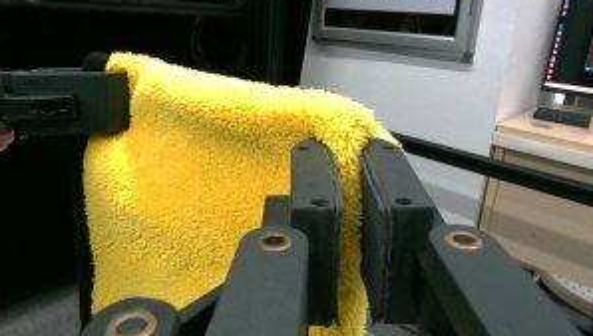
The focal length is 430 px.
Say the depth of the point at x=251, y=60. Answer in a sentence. It's 1.55 meters away.
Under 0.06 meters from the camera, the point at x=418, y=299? No.
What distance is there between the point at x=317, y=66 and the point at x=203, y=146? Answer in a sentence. I get 1.61 meters.
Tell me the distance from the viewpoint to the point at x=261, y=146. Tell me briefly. Approximately 0.13 meters.
